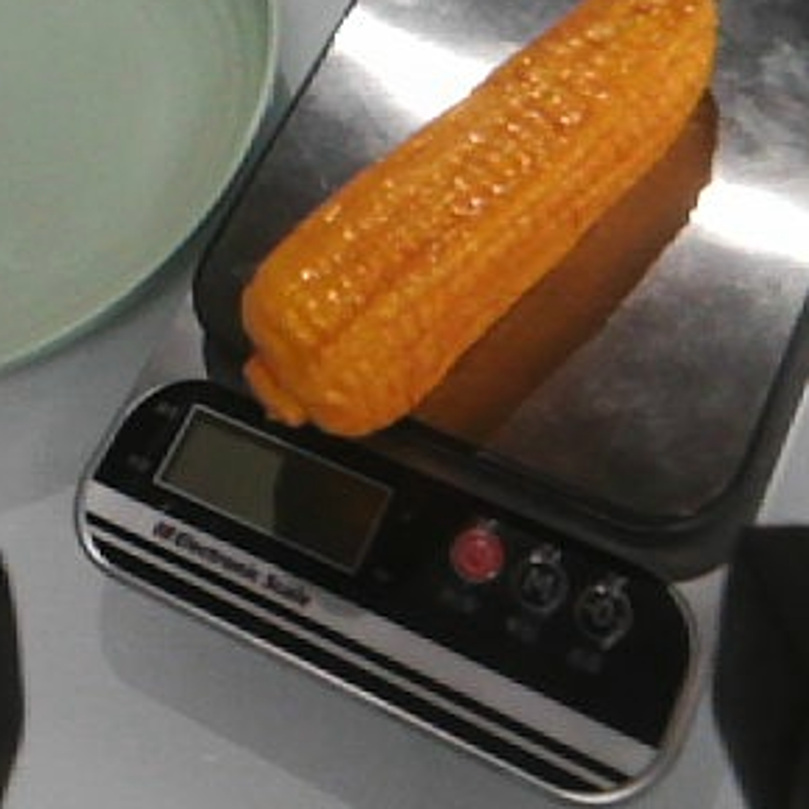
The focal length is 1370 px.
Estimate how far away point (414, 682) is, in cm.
29.5
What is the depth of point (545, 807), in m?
0.30
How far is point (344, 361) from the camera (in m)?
0.28
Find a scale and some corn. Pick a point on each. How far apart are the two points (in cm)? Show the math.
Scale: pixel (495, 567), depth ≈ 30.3 cm
Corn: pixel (428, 246), depth ≈ 28.5 cm
Difference across the image ≈ 7.2 cm
Depth difference = 30.3 - 28.5 = 1.8 cm
Distance = √(difference across the image² + depth difference²) = √(7.2² + 1.8²) = 7.4 cm
